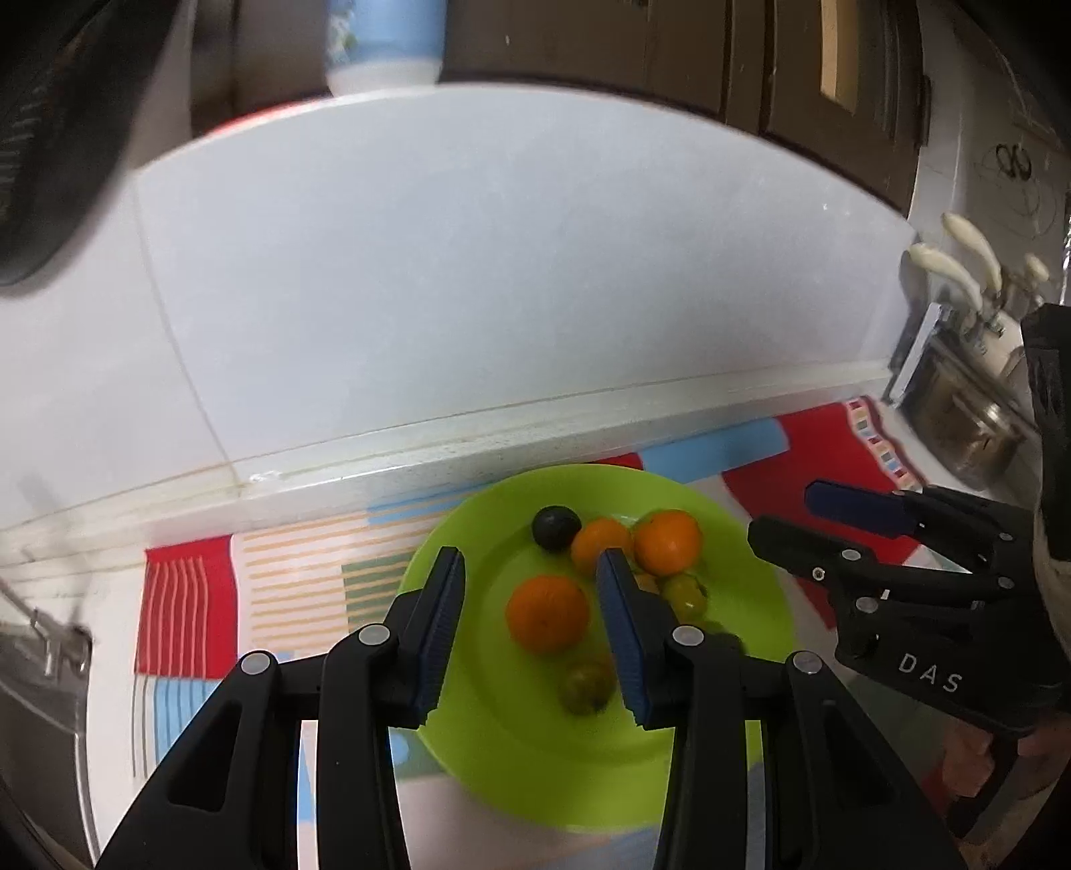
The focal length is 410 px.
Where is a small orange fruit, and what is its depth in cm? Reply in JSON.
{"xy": [604, 533], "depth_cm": 22.0}
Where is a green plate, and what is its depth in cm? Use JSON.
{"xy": [500, 729], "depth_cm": 16.0}
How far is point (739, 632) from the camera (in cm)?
19.5
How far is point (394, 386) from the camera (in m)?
0.219
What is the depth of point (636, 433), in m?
0.287
